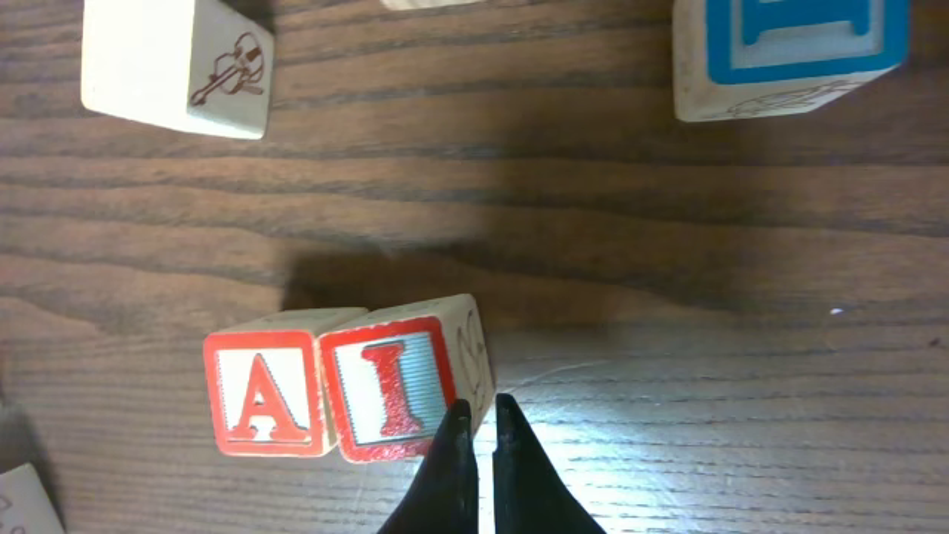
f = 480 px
From the jaws, how far left or right is the pale picture cube @ (175, 52)?
2.6 in left.
Homework: in the wrist camera image, how far above or below the gripper axis is the pale picture cube @ (175, 52)?
2.8 in up.
